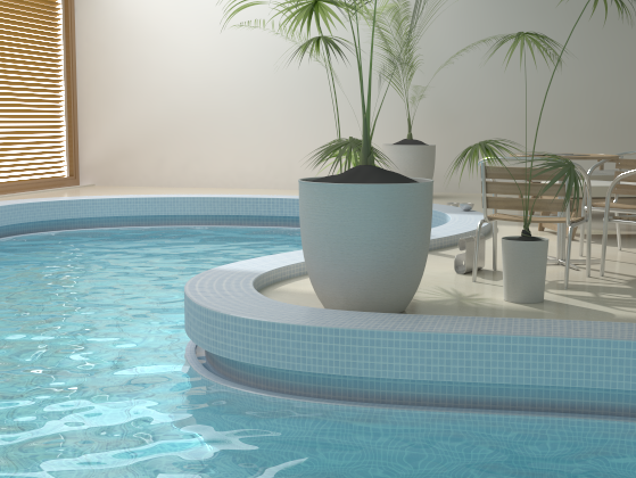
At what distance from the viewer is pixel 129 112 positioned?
46.4 ft

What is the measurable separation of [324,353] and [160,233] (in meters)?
6.67

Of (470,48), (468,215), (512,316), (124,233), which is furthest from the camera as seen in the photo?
(470,48)

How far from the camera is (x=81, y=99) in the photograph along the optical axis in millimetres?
14298

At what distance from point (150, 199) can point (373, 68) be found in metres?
3.67

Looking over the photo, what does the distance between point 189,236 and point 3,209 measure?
1816mm

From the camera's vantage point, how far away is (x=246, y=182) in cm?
1382

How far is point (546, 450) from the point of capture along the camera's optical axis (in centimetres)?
364

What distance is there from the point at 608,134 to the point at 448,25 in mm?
2466

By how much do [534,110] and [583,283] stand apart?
7321mm

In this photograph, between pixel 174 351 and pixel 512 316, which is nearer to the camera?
pixel 512 316

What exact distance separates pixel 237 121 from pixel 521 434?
10.4 meters

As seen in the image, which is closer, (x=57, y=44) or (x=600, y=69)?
(x=600, y=69)

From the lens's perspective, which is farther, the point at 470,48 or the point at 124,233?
the point at 470,48

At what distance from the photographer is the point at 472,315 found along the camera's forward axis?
15.8ft

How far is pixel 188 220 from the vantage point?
452 inches

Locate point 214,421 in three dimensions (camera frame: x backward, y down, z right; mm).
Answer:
(-4040, 724, -408)

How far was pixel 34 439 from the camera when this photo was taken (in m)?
3.84

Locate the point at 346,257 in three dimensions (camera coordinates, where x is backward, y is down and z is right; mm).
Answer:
(-4673, 87, 133)

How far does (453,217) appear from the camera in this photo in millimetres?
8894

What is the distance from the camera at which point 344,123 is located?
13377 mm

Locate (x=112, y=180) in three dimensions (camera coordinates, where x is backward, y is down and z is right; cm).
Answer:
(-1432, -82, -286)

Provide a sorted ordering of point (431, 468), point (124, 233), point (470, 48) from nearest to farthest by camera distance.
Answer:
1. point (431, 468)
2. point (124, 233)
3. point (470, 48)
